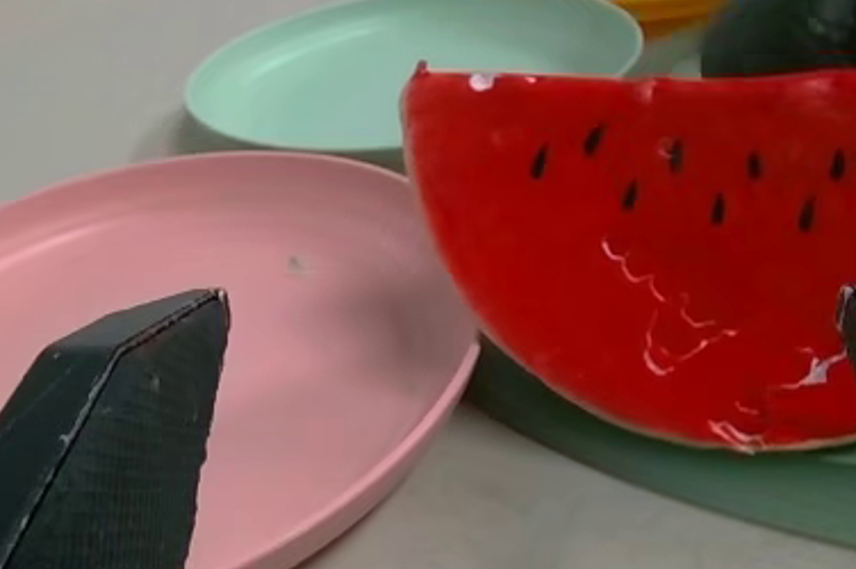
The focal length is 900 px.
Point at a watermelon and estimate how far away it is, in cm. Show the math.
Pixel: (772, 262)
Edges: (792, 75), (794, 448)
Span in pixels = √((794 - 792)² + (448 - 75)²) = 373 px
Physical span ≈ 8.0 cm
Distance = focal length · physical span / span in pixels = 900 · 8.0 / 373 = 19.3 cm
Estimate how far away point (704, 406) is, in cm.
19.6
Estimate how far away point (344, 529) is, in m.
0.191
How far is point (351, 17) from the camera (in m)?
0.466
